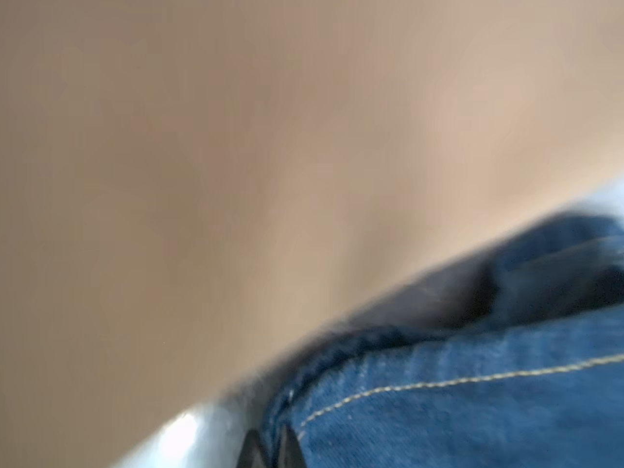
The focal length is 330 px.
- the surface at (288, 381) camera distance: 11.8cm
- est. distance the surface at (288, 381) to the surface at (359, 458): 3.7cm
- the surface at (296, 446) z distance from camera: 7.9cm
- the surface at (250, 431) camera depth: 9.2cm
- the surface at (253, 435) z-depth: 8.3cm
- point-to-point distance the surface at (250, 431)–the surface at (333, 391): 4.1cm
- range the surface at (253, 435) to the surface at (296, 446): 1.2cm
- the surface at (271, 446) z-depth: 8.9cm
